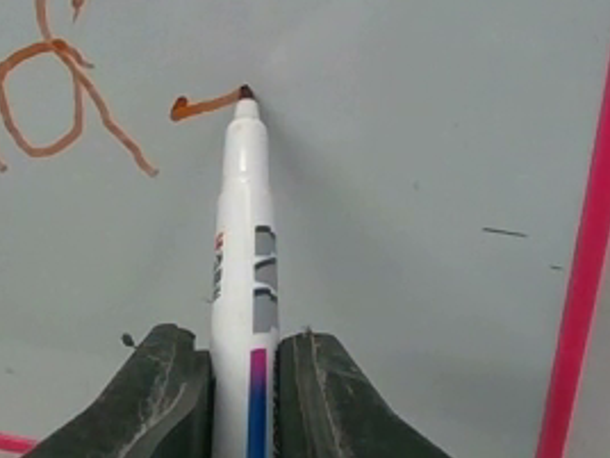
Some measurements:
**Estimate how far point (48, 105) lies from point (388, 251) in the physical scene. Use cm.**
8.1 centimetres

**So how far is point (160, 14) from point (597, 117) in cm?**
8.7 centimetres

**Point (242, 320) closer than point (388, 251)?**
yes

